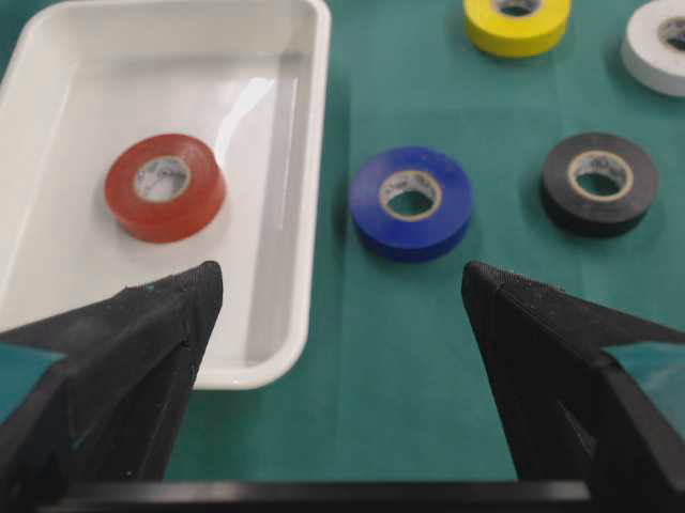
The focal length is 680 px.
Please tell me the depth of the point at (110, 306) as seen from the camera.
Answer: 0.126 m
Depth-wise, which is further back, the point at (278, 16) or the point at (611, 143)?
Answer: The point at (278, 16)
Quick one: depth of the point at (487, 254)?
Answer: 0.409 m
Please tell me the depth of the point at (573, 24) as seen from the camera.
Answer: 0.498 m
Give me the depth of the point at (282, 30).
Answer: 0.497 m
